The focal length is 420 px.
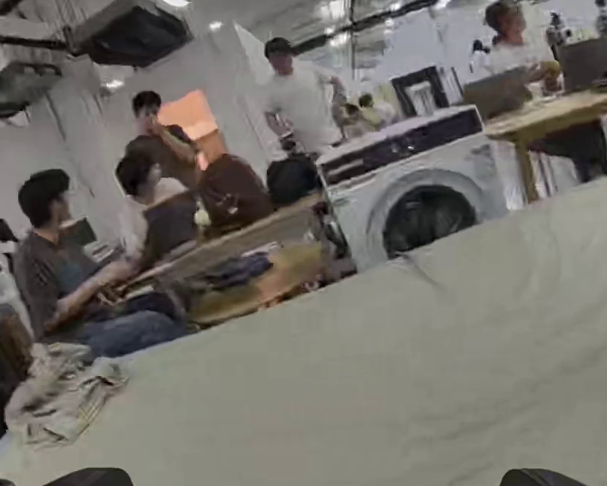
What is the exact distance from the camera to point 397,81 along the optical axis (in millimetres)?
7764

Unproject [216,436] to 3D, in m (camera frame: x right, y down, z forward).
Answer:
(-0.140, 0.305, 0.614)

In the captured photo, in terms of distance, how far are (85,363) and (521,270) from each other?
113.6 centimetres

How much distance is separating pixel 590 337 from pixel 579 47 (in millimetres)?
1639

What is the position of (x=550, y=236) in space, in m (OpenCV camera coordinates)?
(0.513, -0.022, 0.782)

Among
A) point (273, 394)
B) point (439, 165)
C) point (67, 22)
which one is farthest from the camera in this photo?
point (67, 22)

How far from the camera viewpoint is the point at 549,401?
1.306ft

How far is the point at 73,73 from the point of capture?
18.194ft

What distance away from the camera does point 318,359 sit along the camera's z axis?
734 mm

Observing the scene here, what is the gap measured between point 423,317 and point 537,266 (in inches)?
9.38

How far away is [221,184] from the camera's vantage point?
5.001 ft

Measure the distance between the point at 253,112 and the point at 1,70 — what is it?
3.68 metres

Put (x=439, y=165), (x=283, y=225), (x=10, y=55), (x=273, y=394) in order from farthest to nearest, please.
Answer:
(x=10, y=55), (x=283, y=225), (x=439, y=165), (x=273, y=394)

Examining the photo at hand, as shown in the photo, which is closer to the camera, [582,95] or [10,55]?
[582,95]

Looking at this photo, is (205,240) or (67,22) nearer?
(205,240)

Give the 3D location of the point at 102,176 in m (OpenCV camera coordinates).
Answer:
(-3.028, -1.044, 5.895)

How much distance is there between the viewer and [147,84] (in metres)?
6.11

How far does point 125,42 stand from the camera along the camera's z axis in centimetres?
497.9

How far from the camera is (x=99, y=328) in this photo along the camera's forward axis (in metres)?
1.60

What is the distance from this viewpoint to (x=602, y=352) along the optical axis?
1.382ft

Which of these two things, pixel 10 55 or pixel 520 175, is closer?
pixel 520 175

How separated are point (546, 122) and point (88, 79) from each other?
6.54m

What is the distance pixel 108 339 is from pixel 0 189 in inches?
177.61
